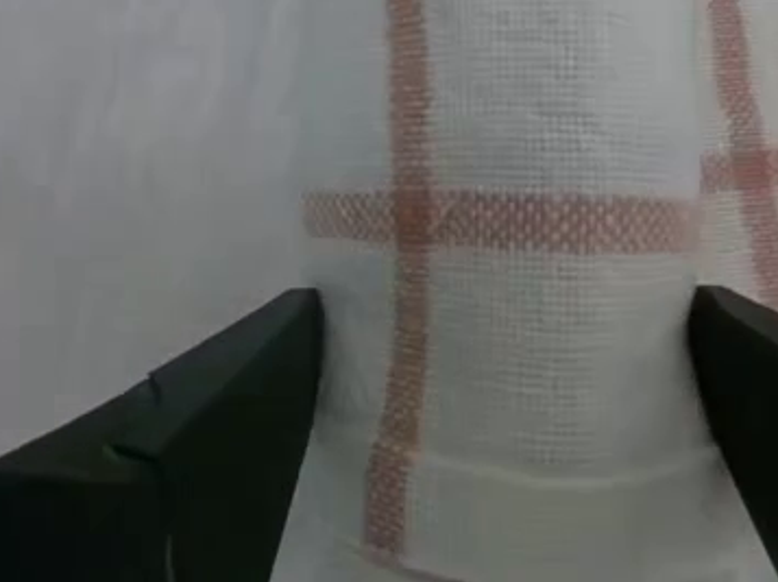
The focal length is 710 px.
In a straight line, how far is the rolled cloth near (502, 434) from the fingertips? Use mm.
18mm

